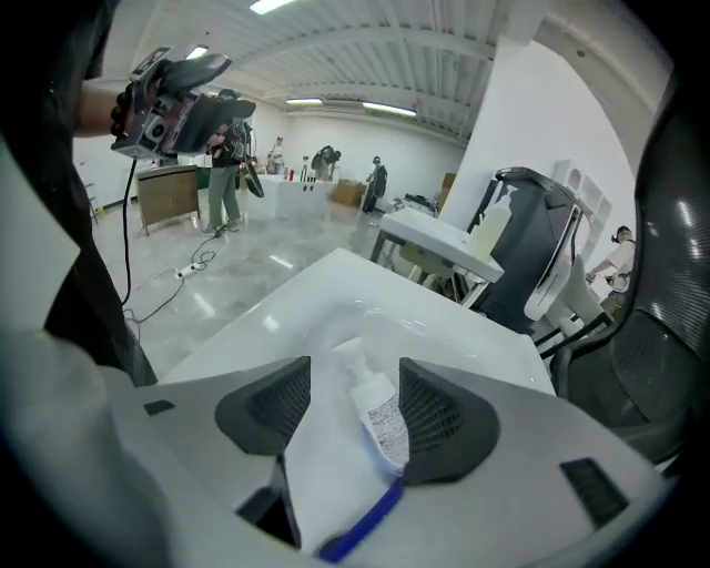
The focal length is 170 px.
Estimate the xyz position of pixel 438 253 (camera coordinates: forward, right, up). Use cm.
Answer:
(54.3, 29.0, 8.7)

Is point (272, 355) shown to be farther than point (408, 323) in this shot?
No

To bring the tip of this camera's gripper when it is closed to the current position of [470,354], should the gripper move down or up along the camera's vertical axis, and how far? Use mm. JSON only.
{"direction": "down", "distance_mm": 43}

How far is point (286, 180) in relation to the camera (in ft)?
7.452

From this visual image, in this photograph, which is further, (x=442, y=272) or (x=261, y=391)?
(x=442, y=272)

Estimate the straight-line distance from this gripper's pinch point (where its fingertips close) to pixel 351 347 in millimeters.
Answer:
52

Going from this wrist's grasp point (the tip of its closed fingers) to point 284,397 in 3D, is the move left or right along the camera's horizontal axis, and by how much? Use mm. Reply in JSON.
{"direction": "left", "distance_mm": 32}

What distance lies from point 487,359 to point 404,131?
17.034 feet

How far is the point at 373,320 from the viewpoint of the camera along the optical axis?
190 millimetres

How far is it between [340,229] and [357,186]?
7.294 ft

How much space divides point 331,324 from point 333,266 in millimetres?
101

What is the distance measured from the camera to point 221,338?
121 millimetres

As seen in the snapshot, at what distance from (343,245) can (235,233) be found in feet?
4.837

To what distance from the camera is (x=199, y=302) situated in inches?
40.97

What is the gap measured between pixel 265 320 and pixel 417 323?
17.6 cm

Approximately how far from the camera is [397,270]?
1877 millimetres

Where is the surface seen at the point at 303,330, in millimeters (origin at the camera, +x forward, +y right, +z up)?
(154, -49, -49)

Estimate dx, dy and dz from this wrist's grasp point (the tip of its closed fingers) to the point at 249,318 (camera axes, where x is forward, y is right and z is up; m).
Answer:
(0.040, -0.096, 0.014)

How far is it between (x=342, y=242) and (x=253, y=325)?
235.9 centimetres

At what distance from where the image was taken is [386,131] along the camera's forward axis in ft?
11.707

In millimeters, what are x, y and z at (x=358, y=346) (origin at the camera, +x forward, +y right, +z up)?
(159, 4, -67)

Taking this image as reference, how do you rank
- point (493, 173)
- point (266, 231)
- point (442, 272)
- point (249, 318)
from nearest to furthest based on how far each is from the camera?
1. point (249, 318)
2. point (442, 272)
3. point (493, 173)
4. point (266, 231)

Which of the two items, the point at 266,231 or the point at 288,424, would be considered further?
the point at 266,231

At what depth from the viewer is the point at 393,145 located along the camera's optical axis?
370.2 cm

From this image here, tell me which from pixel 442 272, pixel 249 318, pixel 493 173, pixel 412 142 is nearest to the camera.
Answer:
pixel 249 318

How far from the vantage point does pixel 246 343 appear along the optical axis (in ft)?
0.414

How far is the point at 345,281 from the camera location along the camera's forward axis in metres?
0.230
